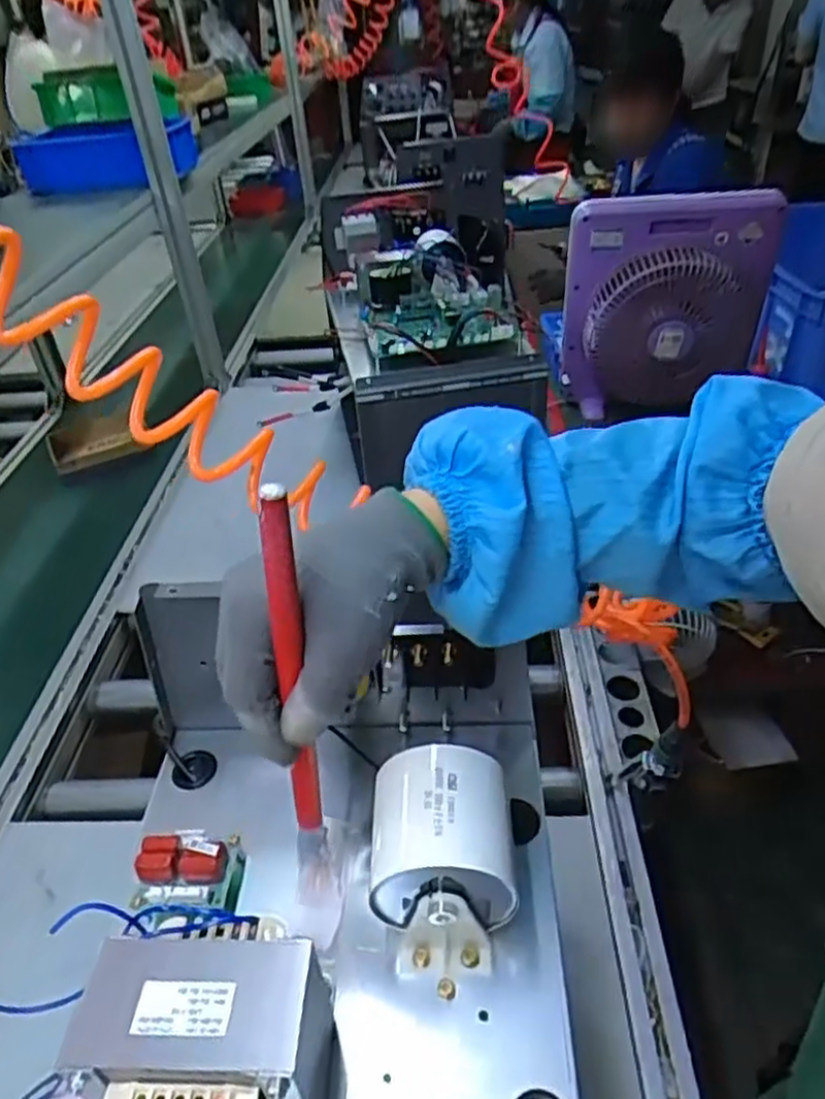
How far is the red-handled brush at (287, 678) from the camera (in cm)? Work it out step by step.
Opposite edges: (271, 485), (318, 900)
Physical span parallel to the image plane ≈ 20.1 cm
Span in the image = sqrt((318 - 271)^2 + (900 - 485)^2) = 418 px
Focal length ≈ 730 px
Distance = focal length * physical span / span in the image = 730 * 20.1 / 418 = 35.1 cm
